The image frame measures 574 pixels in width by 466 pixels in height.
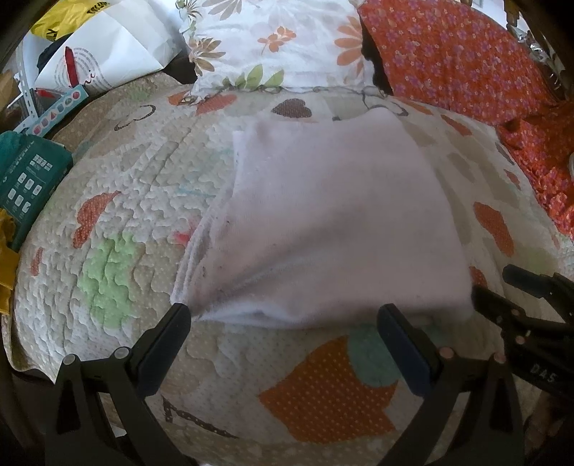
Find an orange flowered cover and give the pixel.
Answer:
(459, 61)

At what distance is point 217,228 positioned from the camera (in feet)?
0.46

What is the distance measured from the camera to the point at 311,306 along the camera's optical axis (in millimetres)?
125

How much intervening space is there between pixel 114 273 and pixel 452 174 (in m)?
0.44

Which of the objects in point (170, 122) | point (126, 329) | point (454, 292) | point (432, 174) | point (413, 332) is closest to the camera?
point (413, 332)

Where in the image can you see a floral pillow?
(273,43)

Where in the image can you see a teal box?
[29, 176]

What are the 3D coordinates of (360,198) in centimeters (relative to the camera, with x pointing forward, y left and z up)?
(16.0, -5.8, 3.2)

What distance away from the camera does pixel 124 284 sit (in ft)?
0.52

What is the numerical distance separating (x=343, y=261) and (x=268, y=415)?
118 millimetres

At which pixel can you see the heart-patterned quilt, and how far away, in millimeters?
[118,222], 197 millimeters

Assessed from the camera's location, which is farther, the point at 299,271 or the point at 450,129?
the point at 450,129

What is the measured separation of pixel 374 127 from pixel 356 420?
0.936ft

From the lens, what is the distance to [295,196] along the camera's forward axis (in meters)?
0.16

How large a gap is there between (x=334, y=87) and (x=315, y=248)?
0.42 meters

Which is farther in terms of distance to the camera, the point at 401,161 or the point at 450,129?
the point at 450,129

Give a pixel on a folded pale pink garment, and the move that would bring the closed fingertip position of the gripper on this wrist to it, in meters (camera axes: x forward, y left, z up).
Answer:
(334,222), offset (0.018, -0.034, 0.047)

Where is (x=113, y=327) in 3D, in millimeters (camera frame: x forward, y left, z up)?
(137, 147, -75)

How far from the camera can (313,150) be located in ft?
0.65

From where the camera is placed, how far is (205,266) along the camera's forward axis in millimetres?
122

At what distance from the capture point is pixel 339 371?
12.9 cm

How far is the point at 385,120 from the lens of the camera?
230 mm
